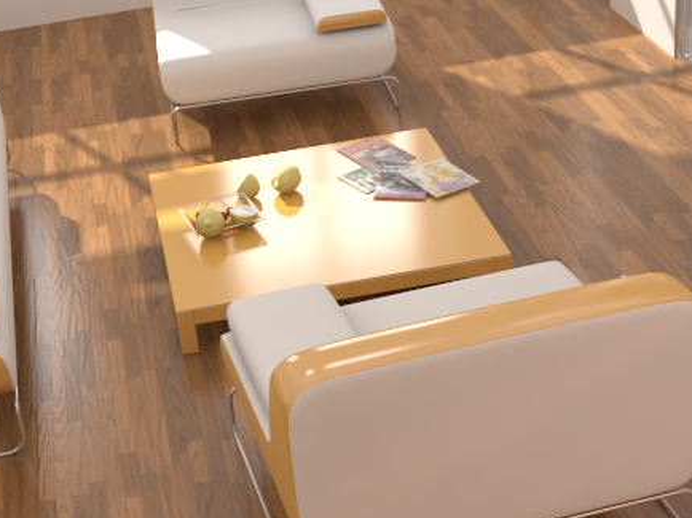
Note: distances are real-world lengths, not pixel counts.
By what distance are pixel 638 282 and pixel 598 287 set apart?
8cm

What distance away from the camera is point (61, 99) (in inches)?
240

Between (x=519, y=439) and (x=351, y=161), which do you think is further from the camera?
(x=351, y=161)

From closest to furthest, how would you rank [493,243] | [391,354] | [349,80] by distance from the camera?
1. [391,354]
2. [493,243]
3. [349,80]

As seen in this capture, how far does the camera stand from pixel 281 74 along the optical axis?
214 inches

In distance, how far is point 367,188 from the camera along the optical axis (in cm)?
467

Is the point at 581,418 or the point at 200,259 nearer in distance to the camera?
the point at 581,418

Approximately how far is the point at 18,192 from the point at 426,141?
1557 millimetres

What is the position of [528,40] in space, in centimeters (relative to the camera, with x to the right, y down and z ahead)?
(78, -94, 618)

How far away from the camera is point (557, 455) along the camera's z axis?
9.93 feet

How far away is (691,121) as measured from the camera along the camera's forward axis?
529 cm

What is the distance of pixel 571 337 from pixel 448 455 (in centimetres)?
35

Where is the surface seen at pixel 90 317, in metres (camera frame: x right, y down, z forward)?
(-0.80, 0.19, 4.39)

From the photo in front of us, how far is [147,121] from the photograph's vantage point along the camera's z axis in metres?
5.78

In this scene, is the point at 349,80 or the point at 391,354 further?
the point at 349,80

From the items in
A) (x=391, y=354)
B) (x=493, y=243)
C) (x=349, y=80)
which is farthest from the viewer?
(x=349, y=80)

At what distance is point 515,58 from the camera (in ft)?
19.7

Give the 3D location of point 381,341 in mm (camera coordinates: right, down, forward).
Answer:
(71, 167, 2871)

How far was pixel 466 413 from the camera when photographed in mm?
2911

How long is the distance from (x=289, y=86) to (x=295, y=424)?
2853 mm

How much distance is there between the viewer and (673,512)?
132 inches

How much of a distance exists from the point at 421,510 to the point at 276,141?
8.90ft

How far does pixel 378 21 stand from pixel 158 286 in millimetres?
1531
